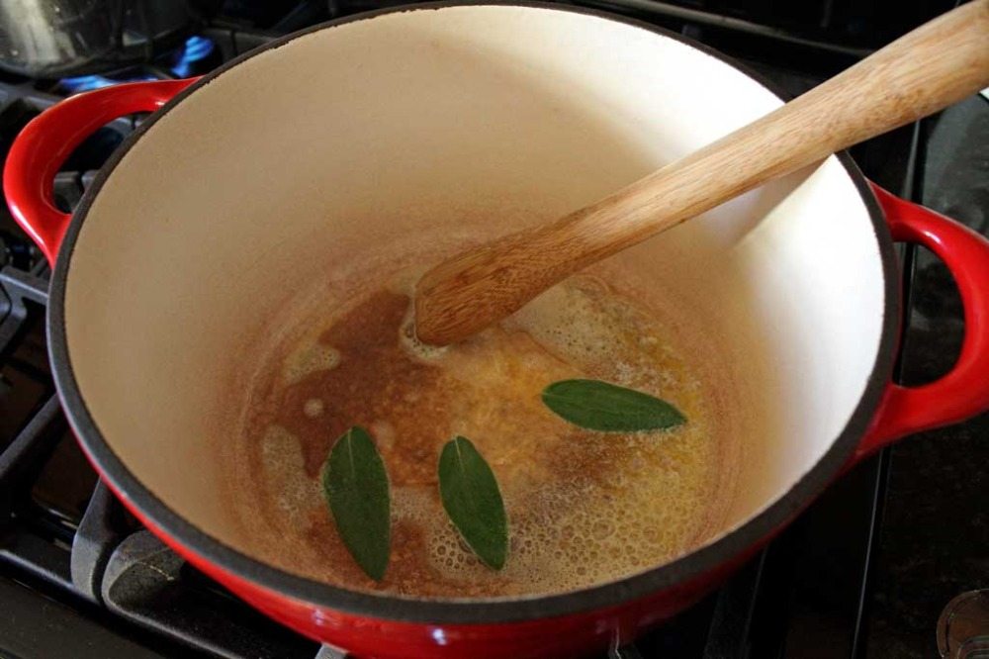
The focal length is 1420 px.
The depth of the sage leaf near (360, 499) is 19 in.
